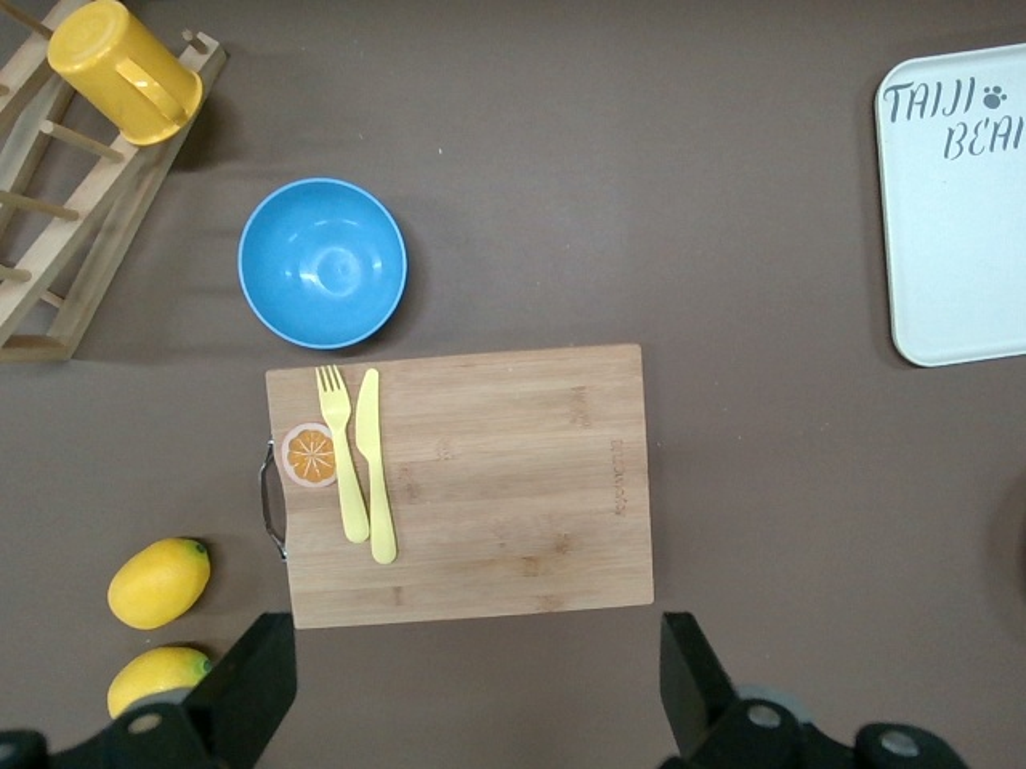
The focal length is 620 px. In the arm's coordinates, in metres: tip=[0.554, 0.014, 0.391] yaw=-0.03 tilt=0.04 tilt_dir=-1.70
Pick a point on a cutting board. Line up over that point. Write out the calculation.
Cutting board: at (518, 455)
Where the gripper would land: (508, 408)
Offset right in the image ~ 0.007 m
Offset up in the image ~ -0.043 m
Image right, in the arm's axes = (cos(yaw), sin(yaw)) = (cos(-0.03), sin(-0.03)) = (1.000, -0.030)
Image up, in the arm's axes = (-sin(yaw), cos(yaw)) = (0.030, 1.000)
Move = offset right * image right + offset up * image up = 0.007 * (1.000, -0.030) + (-0.043) * (0.030, 1.000) = (0.006, -0.043) m
New position = tip + move = (0.554, 0.014) + (0.006, -0.043) = (0.560, -0.029) m
Distance to move = sqrt(0.006**2 + (-0.043)**2) = 0.043 m
Lined up before moving (within 0.02 m)? 0.043 >= 0.02, so no
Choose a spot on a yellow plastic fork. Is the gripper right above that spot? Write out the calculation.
Yellow plastic fork: at (337, 409)
Where the gripper would land: (508, 408)
Offset right in the image ~ -0.149 m
Offset up in the image ~ 0.003 m
Image right, in the arm's axes = (cos(yaw), sin(yaw)) = (cos(-0.03), sin(-0.03)) = (1.000, -0.030)
Image up, in the arm's axes = (-sin(yaw), cos(yaw)) = (0.030, 1.000)
Move = offset right * image right + offset up * image up = -0.149 * (1.000, -0.030) + 0.003 * (0.030, 1.000) = (-0.149, 0.007) m
New position = tip + move = (0.554, 0.014) + (-0.149, 0.007) = (0.405, 0.021) m
Distance to move = sqrt((-0.149)**2 + 0.007**2) = 0.149 m
Lined up (within 0.02 m)? 0.149 >= 0.02, so no
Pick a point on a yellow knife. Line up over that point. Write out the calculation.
Yellow knife: at (369, 415)
Where the gripper would land: (508, 408)
Offset right in the image ~ -0.122 m
Offset up in the image ~ -0.005 m
Image right, in the arm's axes = (cos(yaw), sin(yaw)) = (cos(-0.03), sin(-0.03)) = (1.000, -0.030)
Image up, in the arm's axes = (-sin(yaw), cos(yaw)) = (0.030, 1.000)
Move = offset right * image right + offset up * image up = -0.122 * (1.000, -0.030) + (-0.005) * (0.030, 1.000) = (-0.122, -0.001) m
New position = tip + move = (0.554, 0.014) + (-0.122, -0.001) = (0.432, 0.013) m
Distance to move = sqrt((-0.122)**2 + (-0.001)**2) = 0.122 m
Lined up before moving (within 0.02 m)? 0.122 >= 0.02, so no
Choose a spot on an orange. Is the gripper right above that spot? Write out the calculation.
Orange: at (308, 447)
Where the gripper would land: (508, 408)
Offset right in the image ~ -0.176 m
Offset up in the image ~ -0.031 m
Image right, in the arm's axes = (cos(yaw), sin(yaw)) = (cos(-0.03), sin(-0.03)) = (1.000, -0.030)
Image up, in the arm's axes = (-sin(yaw), cos(yaw)) = (0.030, 1.000)
Move = offset right * image right + offset up * image up = -0.176 * (1.000, -0.030) + (-0.031) * (0.030, 1.000) = (-0.177, -0.026) m
New position = tip + move = (0.554, 0.014) + (-0.177, -0.026) = (0.377, -0.012) m
Distance to move = sqrt((-0.177)**2 + (-0.026)**2) = 0.179 m
Lined up (within 0.02 m)? 0.179 >= 0.02, so no
